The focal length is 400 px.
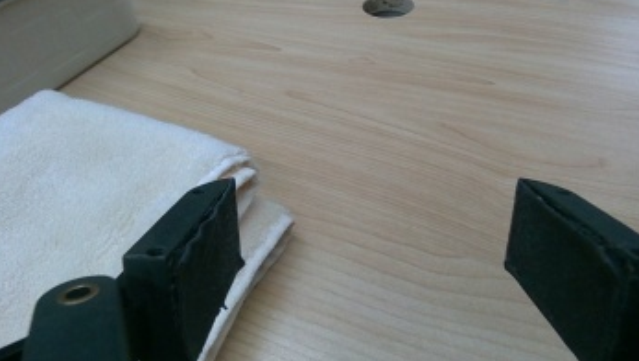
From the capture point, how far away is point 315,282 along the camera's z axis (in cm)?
19.4

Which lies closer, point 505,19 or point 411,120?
point 411,120

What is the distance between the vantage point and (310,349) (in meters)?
0.173

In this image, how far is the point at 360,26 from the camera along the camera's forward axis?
14.00 inches

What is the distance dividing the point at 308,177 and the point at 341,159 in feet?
0.081

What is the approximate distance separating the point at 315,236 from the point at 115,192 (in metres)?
0.097

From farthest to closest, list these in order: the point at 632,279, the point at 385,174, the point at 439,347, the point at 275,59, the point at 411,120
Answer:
the point at 275,59 → the point at 411,120 → the point at 385,174 → the point at 439,347 → the point at 632,279

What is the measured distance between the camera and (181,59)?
0.347 metres

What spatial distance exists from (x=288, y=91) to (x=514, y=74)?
16.9 cm

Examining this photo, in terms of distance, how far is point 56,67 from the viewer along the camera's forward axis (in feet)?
1.055

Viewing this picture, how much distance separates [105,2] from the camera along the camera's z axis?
339 millimetres

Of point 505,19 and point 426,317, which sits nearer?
point 426,317

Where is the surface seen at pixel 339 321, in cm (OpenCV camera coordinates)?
(0.9, 6.3, 18.0)

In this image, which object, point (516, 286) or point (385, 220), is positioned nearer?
point (516, 286)

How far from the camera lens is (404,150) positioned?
247 millimetres

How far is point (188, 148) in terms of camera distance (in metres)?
0.186

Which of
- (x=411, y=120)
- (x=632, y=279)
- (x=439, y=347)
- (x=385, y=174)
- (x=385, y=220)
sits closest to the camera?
(x=632, y=279)

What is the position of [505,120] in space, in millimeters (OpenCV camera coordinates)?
(122, -39, 256)

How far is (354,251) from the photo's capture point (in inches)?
8.00

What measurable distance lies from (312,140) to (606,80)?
21.6 centimetres

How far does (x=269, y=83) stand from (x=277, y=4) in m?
0.136

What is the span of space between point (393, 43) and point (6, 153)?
27.1cm

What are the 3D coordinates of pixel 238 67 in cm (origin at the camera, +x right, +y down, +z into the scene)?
(-6.6, -9.3, 32.9)
